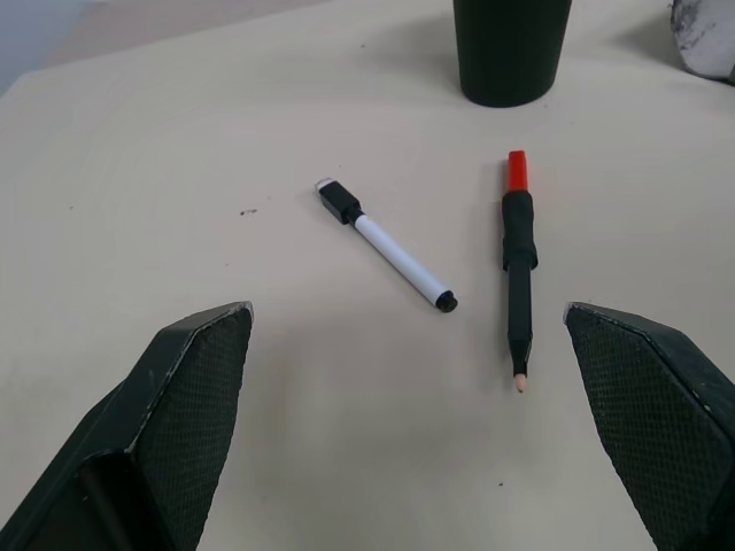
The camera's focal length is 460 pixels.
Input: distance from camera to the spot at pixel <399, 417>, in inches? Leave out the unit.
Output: 6.6
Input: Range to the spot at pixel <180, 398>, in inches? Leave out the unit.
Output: 2.7
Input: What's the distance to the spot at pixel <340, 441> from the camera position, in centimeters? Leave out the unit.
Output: 16.3
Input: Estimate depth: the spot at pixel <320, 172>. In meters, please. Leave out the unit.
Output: 0.271
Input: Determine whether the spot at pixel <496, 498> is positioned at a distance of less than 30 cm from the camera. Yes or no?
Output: yes
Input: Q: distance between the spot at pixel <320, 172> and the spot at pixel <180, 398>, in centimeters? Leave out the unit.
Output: 22.0
